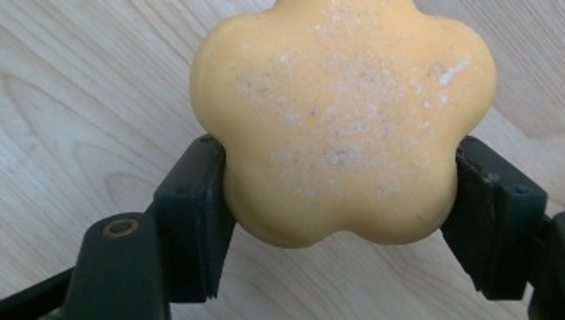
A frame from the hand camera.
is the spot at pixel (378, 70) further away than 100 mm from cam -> no
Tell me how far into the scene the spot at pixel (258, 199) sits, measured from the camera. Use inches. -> I'd estimate 2.9 in.
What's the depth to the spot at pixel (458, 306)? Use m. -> About 0.140 m.
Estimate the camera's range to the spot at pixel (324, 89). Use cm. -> The spot at pixel (324, 89) sits about 6.9 cm away.
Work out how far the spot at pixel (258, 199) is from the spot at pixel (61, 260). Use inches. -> About 3.9 in apart.
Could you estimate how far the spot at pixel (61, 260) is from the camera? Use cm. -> About 13.7 cm from the camera.
